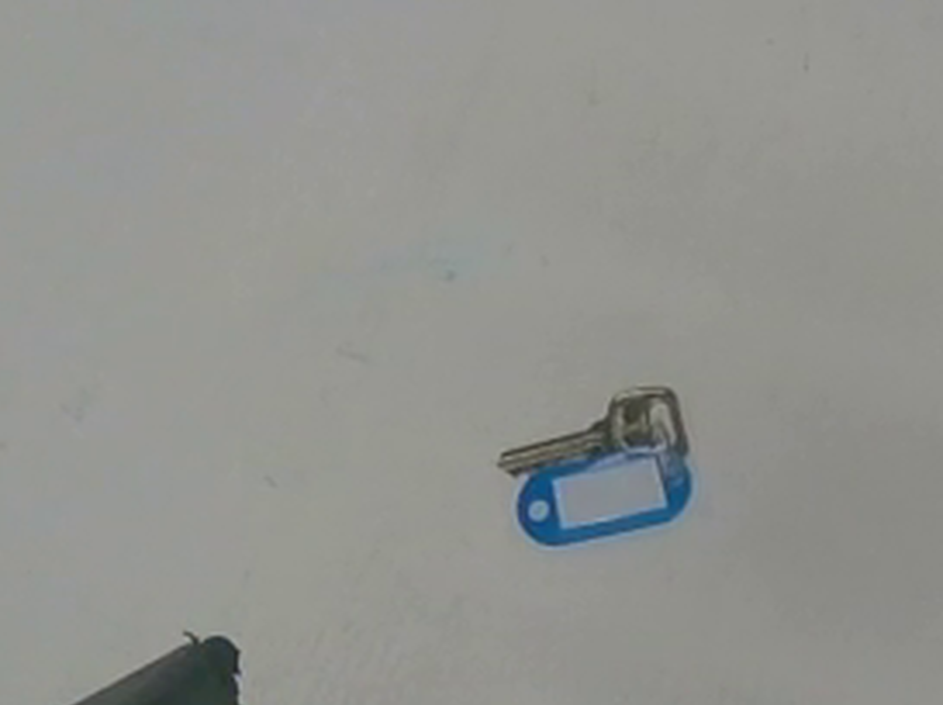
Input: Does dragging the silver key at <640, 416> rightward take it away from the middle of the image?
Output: yes
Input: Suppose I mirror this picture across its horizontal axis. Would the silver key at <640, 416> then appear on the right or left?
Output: right
